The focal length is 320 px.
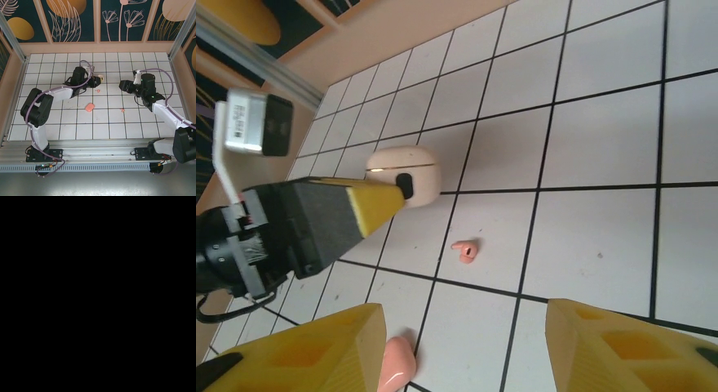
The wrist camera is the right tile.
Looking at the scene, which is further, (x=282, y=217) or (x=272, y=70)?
(x=272, y=70)

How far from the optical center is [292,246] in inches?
8.05

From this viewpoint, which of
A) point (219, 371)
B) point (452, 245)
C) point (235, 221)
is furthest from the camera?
point (452, 245)

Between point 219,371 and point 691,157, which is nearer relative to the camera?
point 219,371

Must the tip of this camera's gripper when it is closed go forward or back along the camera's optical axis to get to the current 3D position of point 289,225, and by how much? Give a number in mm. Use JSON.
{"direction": "forward", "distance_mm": 110}

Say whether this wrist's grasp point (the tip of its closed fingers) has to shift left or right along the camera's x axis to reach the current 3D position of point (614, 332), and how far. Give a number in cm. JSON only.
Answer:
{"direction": "right", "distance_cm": 3.2}

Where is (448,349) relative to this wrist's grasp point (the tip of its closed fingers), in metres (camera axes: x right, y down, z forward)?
(-0.010, 0.105, 0.204)

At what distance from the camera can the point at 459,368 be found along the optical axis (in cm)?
28.3

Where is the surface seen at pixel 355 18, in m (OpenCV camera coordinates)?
(-0.180, -0.320, 0.566)

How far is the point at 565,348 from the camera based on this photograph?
0.251 feet

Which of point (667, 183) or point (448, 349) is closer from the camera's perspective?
point (667, 183)

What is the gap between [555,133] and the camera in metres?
0.323

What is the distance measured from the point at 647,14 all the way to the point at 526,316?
31.1cm

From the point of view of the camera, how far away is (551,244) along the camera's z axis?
10.97 inches

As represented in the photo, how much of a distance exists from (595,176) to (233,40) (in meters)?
0.790

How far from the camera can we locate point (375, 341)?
8.5 cm

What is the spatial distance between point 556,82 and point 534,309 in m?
0.239

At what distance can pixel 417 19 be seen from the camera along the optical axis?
53.5 cm

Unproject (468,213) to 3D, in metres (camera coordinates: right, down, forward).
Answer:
(0.013, 0.015, 0.350)

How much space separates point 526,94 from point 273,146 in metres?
0.269

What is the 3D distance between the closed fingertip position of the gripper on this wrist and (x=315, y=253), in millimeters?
148

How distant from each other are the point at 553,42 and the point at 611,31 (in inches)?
2.62

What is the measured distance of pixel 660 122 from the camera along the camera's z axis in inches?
10.41

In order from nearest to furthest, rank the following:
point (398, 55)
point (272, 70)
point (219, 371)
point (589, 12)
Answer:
point (219, 371), point (589, 12), point (398, 55), point (272, 70)

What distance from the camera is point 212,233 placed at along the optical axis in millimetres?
201

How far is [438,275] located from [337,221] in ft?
0.529

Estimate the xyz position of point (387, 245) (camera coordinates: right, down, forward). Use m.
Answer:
(-0.087, 0.058, 0.409)
